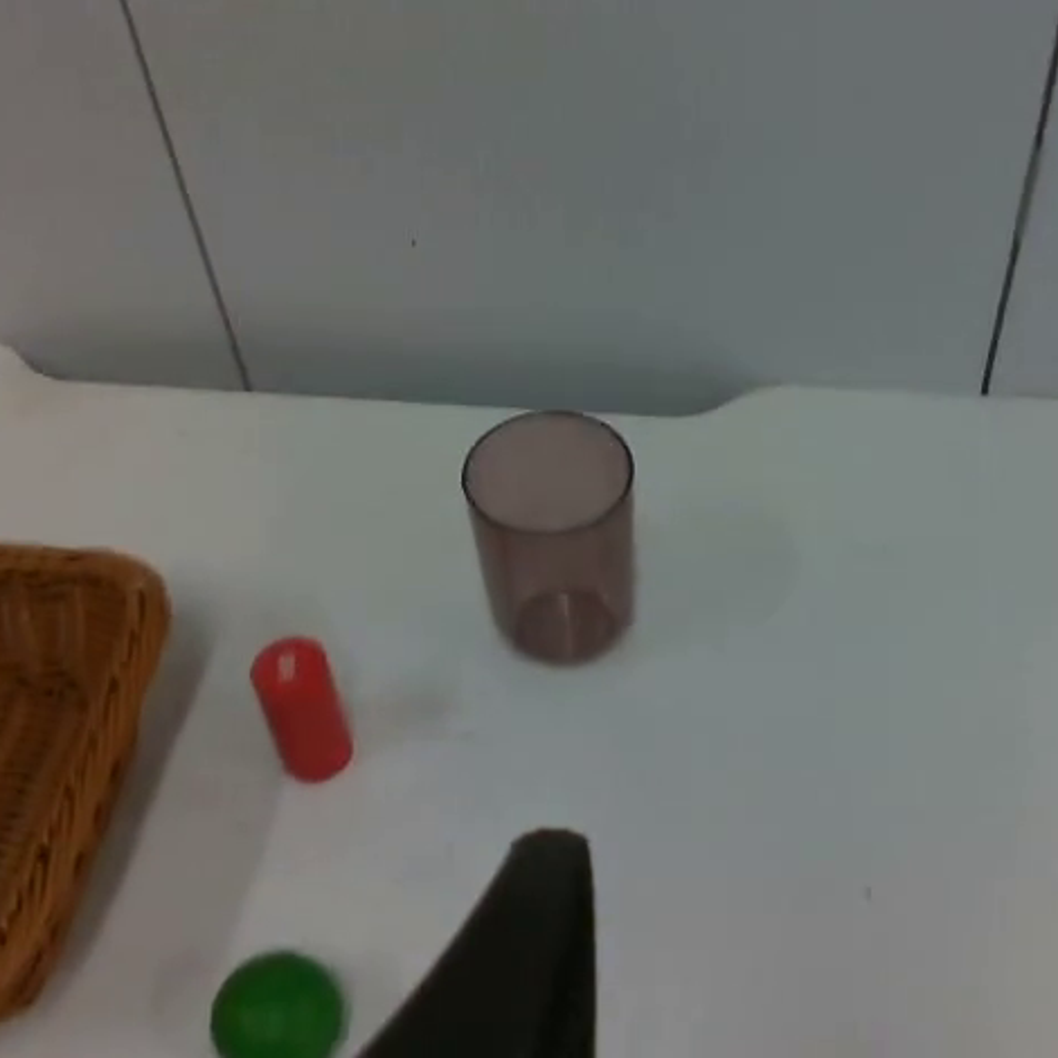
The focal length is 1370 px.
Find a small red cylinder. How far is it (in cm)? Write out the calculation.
Position in the image: (291, 676)
Edge pixels: (267, 721), (338, 698)
Apparent span = sqrt((338 - 267)^2 + (721 - 698)^2) = 75 px
Physical span: about 2.8 cm
Depth = focal length * physical span / apparent span = 1370 * 2.8 / 75 = 51.1 cm
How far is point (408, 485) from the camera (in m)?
0.691
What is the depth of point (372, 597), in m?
0.640
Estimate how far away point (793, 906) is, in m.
0.524
